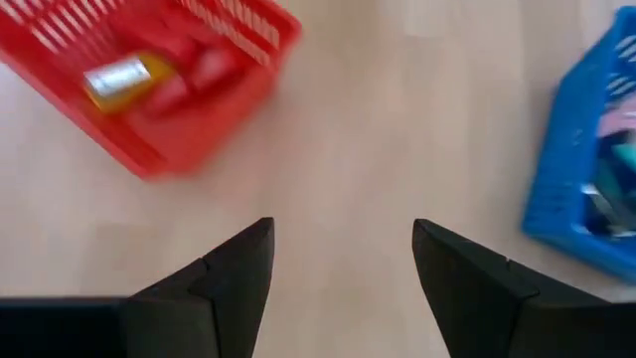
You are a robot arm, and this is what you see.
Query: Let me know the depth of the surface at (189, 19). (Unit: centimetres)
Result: The depth is 22.6 centimetres.
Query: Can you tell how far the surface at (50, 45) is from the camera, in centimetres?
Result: Roughly 20.5 centimetres.
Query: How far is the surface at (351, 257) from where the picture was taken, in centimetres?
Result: Looks like 19.9 centimetres.
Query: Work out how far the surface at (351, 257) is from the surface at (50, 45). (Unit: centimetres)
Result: Around 23.4 centimetres.
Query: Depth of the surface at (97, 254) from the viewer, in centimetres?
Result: It's 19.0 centimetres away.
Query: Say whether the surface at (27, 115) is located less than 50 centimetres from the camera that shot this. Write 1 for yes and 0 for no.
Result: 1
